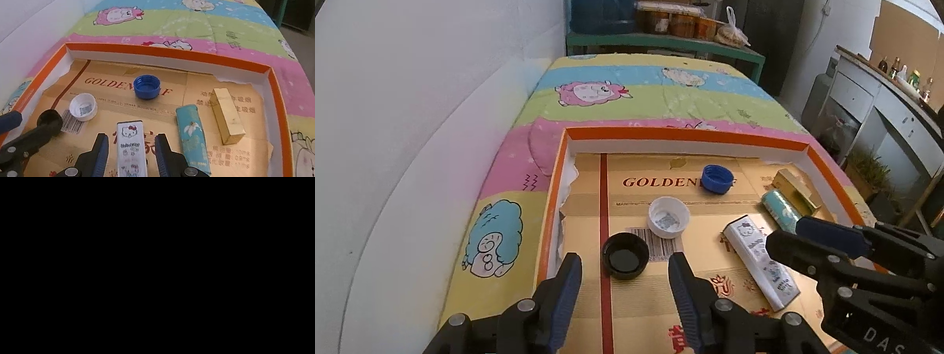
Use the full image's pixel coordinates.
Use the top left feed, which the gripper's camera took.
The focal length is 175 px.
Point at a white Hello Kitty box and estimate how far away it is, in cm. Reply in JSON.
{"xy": [133, 162], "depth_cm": 13.9}
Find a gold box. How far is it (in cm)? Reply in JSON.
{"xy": [227, 115], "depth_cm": 14.9}
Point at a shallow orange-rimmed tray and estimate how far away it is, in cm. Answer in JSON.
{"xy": [274, 80], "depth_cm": 15.5}
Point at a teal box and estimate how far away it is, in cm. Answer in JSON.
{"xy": [192, 140], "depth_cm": 14.4}
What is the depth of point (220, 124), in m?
0.156
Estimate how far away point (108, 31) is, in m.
0.326
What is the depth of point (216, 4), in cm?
38.3
